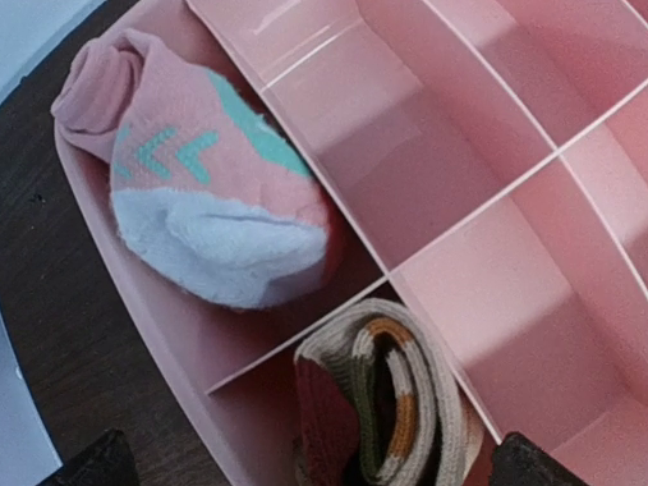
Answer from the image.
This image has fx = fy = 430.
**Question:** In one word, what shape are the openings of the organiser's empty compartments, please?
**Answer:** Rectangular

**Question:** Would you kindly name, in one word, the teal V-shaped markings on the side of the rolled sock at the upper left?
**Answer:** Chevrons

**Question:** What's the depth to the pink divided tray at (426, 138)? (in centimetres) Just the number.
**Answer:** 17.9

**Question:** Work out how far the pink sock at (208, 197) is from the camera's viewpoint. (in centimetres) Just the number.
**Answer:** 10.6

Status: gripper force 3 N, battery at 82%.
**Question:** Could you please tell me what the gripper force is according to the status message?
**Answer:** The gripper force is 3 N.

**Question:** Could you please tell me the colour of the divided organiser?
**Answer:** Light pink

